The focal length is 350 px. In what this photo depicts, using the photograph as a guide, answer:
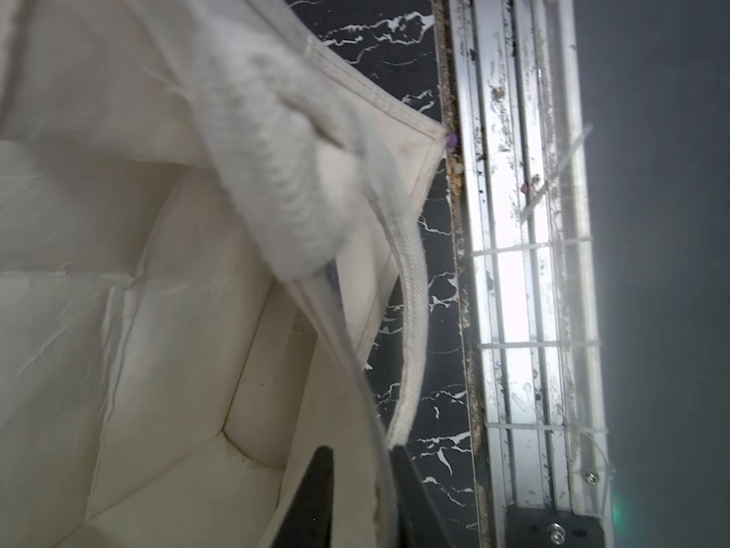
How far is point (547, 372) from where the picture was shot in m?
0.29

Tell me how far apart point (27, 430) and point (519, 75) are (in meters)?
0.40

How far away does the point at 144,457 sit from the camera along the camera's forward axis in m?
0.27

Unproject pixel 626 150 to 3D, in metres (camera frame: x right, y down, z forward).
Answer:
(0.197, -0.088, 0.263)

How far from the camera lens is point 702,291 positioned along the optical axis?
10.18 inches

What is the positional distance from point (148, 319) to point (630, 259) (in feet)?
1.20

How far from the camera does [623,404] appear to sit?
0.28 meters

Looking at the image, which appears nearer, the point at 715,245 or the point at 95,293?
the point at 95,293

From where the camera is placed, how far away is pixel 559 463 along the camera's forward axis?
0.29 metres

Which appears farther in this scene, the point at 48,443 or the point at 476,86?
the point at 476,86

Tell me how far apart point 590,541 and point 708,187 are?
0.874 feet

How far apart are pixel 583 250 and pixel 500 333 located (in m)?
0.09

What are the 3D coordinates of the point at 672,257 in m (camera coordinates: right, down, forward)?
(0.229, -0.011, 0.261)

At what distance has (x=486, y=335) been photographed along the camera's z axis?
0.30 metres

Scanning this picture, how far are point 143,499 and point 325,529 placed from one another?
0.903 feet

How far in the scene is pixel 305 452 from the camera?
28.6cm

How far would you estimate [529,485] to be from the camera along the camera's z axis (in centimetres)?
29.9

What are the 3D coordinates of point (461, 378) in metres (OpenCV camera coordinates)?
(0.084, 0.085, 0.306)

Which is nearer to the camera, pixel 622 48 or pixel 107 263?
pixel 107 263

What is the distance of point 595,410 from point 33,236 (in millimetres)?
388

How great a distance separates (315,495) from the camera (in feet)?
0.25
